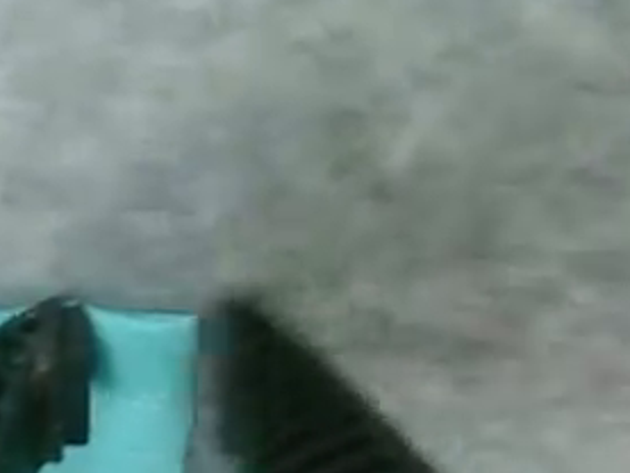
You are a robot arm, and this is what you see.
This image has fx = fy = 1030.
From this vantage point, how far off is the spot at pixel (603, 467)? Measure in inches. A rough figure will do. 6
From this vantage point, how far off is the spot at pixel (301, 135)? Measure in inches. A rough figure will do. 5
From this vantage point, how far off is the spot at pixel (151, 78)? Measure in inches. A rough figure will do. 5
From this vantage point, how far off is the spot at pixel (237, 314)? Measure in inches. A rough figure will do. 5
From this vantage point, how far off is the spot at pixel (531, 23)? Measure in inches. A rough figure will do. 5
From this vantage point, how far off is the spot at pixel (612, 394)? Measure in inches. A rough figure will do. 6
